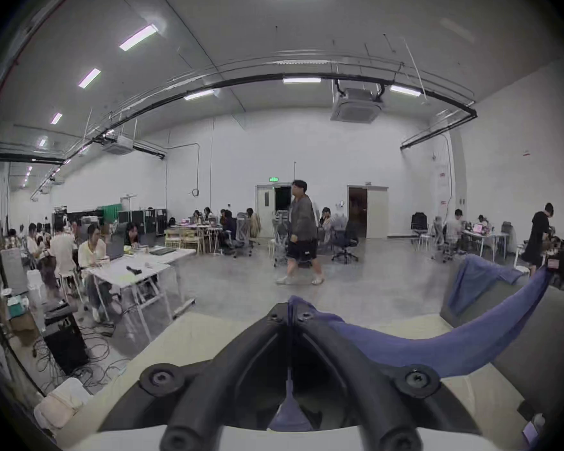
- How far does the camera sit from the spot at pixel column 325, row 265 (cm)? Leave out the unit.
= 391.6
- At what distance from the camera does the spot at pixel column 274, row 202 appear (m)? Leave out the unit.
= 6.971
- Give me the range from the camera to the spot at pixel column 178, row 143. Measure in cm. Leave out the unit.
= 707.2
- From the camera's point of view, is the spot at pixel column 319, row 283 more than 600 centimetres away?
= No
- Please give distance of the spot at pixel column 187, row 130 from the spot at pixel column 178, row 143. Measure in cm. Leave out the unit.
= 76.6
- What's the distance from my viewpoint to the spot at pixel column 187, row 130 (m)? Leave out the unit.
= 6.953
